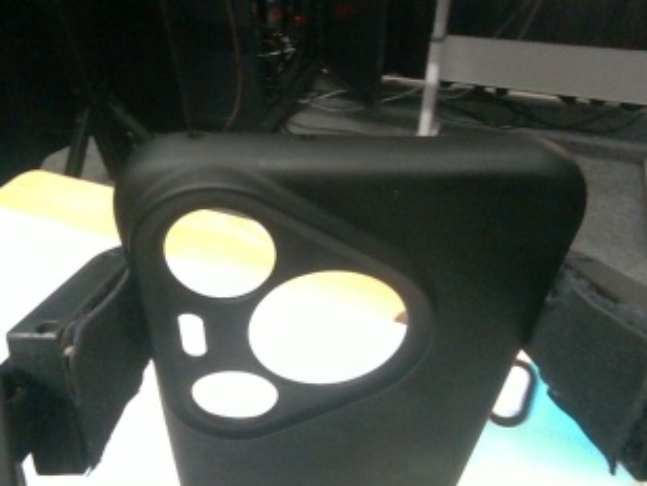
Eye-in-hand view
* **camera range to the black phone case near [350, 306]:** 0.40 metres
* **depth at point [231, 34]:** 1.32 metres
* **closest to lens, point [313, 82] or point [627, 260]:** point [627, 260]
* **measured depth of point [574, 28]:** 1.50 metres
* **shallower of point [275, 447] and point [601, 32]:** point [275, 447]
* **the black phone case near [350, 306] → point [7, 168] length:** 1.32 metres
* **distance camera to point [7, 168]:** 1.26 metres
